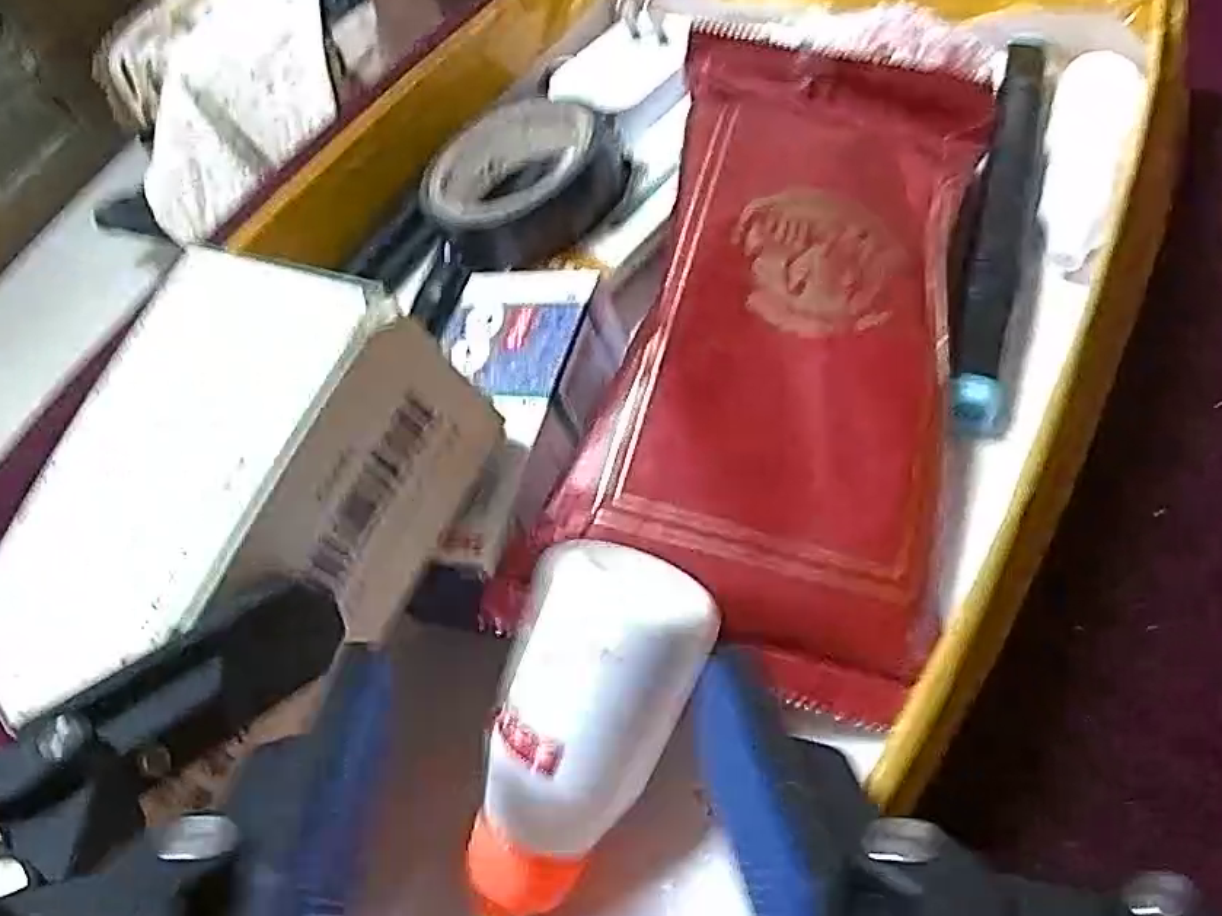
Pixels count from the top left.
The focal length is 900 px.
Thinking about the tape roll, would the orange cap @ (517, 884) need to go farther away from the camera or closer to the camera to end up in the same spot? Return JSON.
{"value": "farther"}

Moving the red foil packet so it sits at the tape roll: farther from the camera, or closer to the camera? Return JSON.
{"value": "farther"}

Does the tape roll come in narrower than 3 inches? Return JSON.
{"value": true}

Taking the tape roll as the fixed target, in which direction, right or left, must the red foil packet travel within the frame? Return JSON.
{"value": "left"}

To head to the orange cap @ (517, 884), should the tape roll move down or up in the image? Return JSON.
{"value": "down"}

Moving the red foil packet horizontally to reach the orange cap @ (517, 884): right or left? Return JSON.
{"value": "left"}

